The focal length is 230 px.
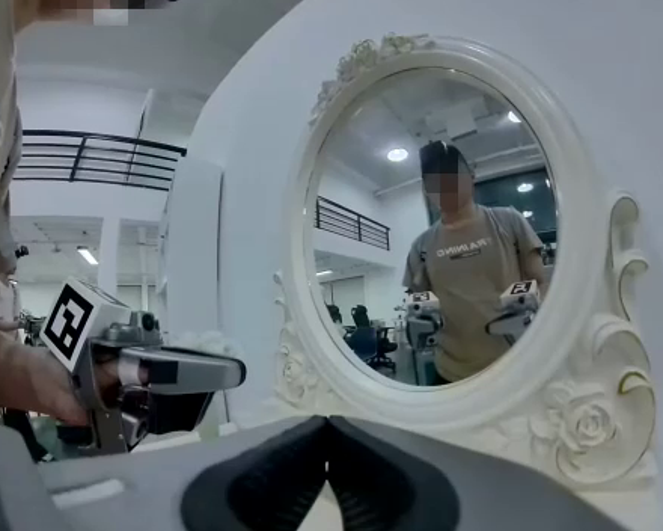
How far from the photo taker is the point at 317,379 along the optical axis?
0.43 meters

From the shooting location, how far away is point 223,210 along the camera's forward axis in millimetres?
1113

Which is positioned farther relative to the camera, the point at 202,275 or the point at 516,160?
the point at 202,275

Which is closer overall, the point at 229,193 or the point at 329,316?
the point at 329,316

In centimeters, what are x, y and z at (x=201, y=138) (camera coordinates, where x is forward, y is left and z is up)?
(211.1, 134.5, 138.0)

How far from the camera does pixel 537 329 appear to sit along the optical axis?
0.19 m

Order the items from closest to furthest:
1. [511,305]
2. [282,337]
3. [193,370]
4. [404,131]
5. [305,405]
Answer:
[193,370]
[511,305]
[404,131]
[305,405]
[282,337]

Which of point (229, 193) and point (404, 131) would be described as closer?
point (404, 131)

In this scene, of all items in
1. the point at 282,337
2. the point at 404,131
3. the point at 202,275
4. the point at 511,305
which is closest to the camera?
the point at 511,305

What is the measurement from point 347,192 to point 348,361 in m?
0.34

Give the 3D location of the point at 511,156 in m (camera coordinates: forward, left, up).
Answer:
(0.254, -0.240, 0.156)

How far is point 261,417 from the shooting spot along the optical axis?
425 millimetres

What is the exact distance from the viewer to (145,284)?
125.24 inches

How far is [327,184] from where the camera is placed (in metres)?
0.51

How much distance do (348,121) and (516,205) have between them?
388 millimetres

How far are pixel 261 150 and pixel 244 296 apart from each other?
0.56m

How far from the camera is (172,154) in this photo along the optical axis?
3.15 m

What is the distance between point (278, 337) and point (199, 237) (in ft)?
2.68

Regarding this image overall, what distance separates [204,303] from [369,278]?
0.93 metres

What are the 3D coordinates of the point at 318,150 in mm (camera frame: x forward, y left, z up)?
(513, 29, 269)

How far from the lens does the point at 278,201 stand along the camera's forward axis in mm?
684

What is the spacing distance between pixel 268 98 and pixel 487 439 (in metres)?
1.20

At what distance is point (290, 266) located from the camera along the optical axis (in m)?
0.51
